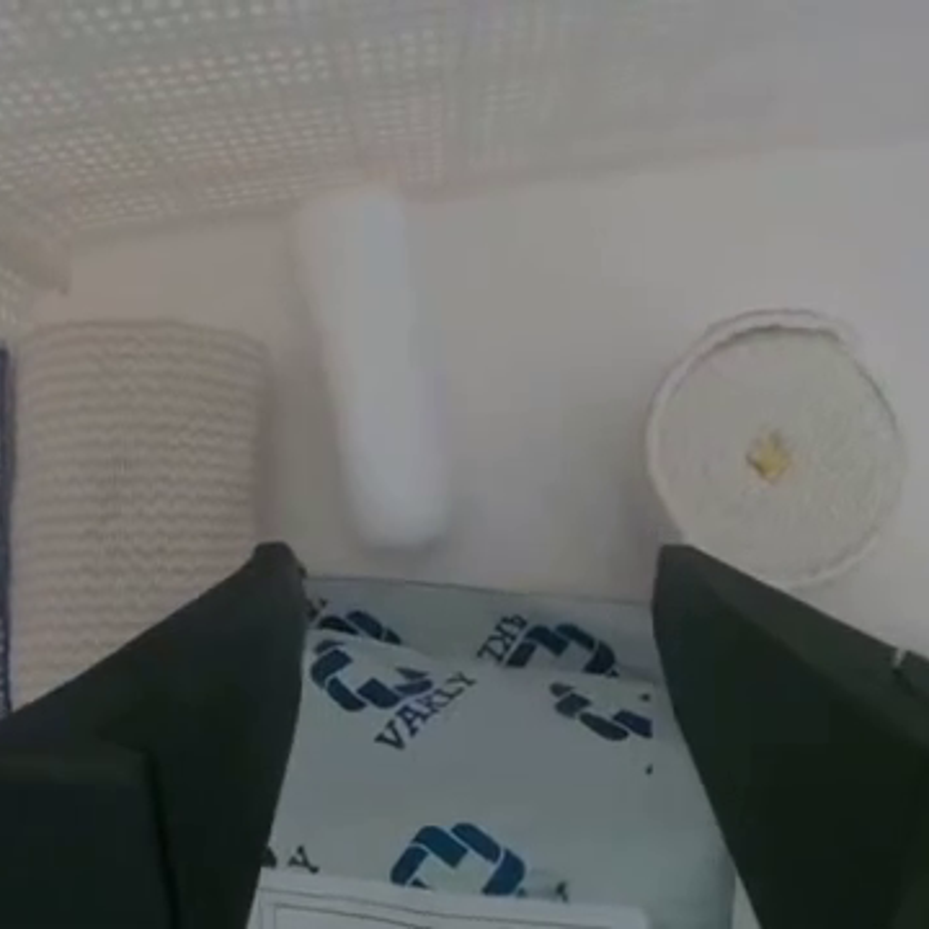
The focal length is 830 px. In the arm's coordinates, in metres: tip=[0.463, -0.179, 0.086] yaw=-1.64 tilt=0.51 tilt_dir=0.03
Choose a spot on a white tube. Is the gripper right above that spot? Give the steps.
White tube: pixel (380, 455)
Spot straight below the gripper: (468, 597)
Error right in the image ~ -0.019 m
Error up in the image ~ 0.031 m
Image right, in the arm's axes = (cos(yaw), sin(yaw)) = (cos(-1.64), sin(-1.64)) = (-0.069, -0.998)
Image up, in the arm's axes = (-sin(yaw), cos(yaw)) = (0.998, -0.069)
Move = error right * image right + error up * image up = -0.019 * (-0.069, -0.998) + 0.031 * (0.998, -0.069) = (0.032, 0.017) m
New position = tip + move = (0.463, -0.179) + (0.032, 0.017) = (0.495, -0.162) m
Distance to move = sqrt(0.032**2 + 0.017**2) = 0.036 m
Lined up (within 0.02 m)? 0.036 >= 0.02, so no
